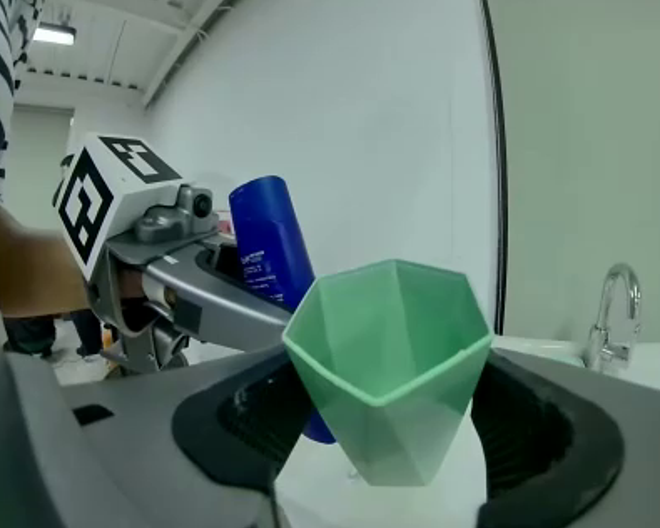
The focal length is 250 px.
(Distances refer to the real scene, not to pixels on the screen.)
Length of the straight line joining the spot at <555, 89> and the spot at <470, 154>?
About 360 mm apart.

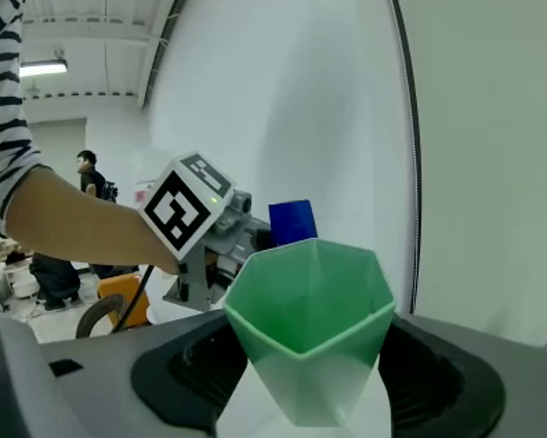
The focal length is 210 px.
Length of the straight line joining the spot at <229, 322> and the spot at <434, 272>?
About 432 mm apart.

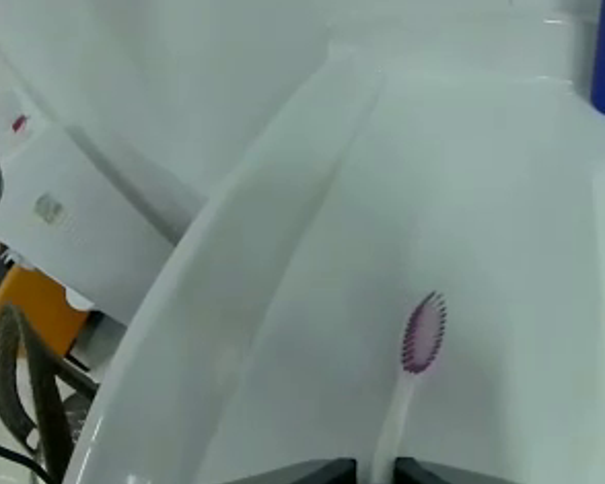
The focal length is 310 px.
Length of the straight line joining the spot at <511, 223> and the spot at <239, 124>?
About 409 mm apart.

